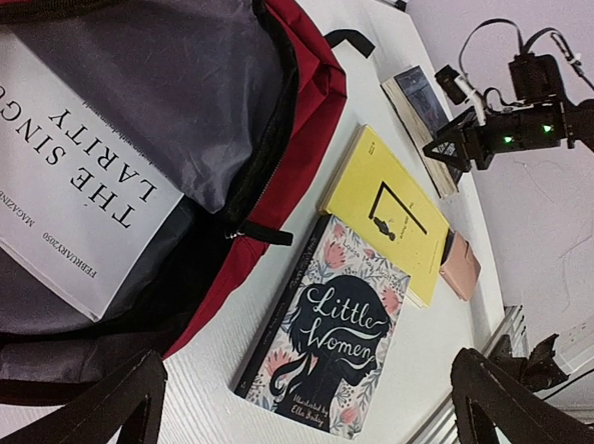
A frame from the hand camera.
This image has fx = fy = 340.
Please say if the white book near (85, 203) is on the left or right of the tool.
Confirmed: left.
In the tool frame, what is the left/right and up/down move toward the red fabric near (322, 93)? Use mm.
Move 8 mm to the right and 42 mm up.
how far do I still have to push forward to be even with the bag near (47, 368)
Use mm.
Around 14 mm to go.
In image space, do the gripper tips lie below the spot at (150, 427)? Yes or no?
No.
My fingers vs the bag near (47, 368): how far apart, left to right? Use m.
Just about 0.14 m to the left.
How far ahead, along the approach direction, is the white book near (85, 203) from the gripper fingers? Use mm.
Approximately 68 mm.
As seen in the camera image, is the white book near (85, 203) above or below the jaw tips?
In the camera image, the white book near (85, 203) is above the jaw tips.
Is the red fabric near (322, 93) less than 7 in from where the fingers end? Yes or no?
No.
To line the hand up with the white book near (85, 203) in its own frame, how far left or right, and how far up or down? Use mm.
The in-plane displacement from the gripper axis to the white book near (85, 203) amounts to 114 mm to the left and 22 mm up.
